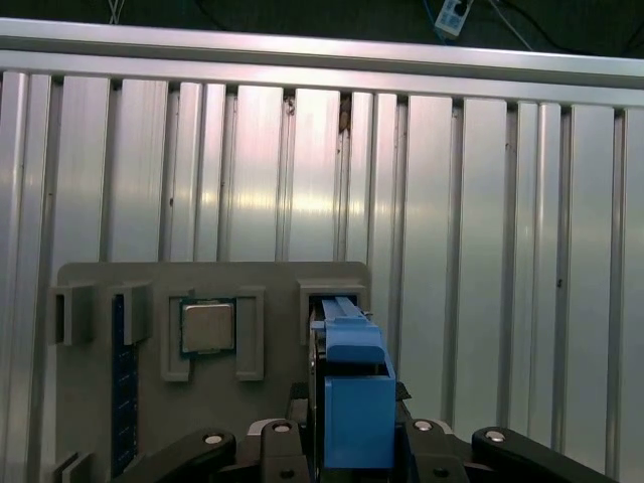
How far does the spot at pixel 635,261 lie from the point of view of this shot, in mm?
286 millimeters
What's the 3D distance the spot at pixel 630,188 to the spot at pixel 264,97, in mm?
273 millimeters
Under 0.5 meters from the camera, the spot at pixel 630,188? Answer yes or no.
Yes
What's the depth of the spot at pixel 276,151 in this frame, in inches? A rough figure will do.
11 inches
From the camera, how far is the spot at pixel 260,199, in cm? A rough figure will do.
28 centimeters
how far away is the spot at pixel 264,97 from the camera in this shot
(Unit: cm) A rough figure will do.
28 centimeters
